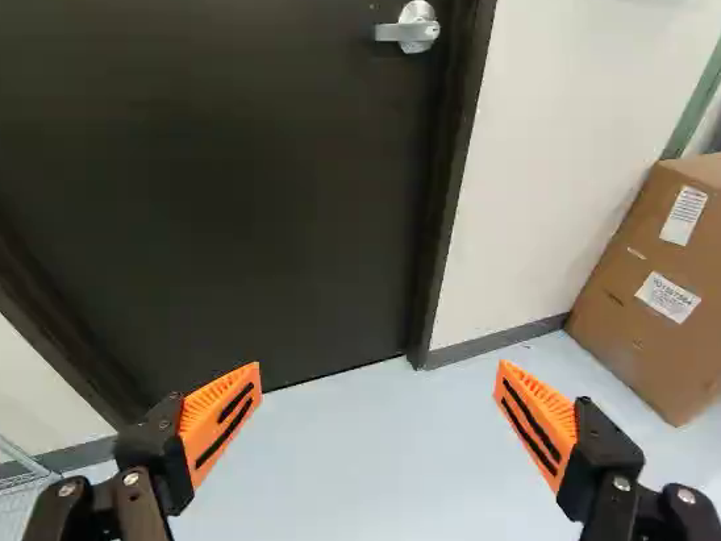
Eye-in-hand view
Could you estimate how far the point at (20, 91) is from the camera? 55.1cm
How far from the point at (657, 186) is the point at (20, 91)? 151.9cm
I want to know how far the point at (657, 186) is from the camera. 93.3cm
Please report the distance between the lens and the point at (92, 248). 70.6cm
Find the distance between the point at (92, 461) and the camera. 90.3cm
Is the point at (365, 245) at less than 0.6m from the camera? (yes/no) No
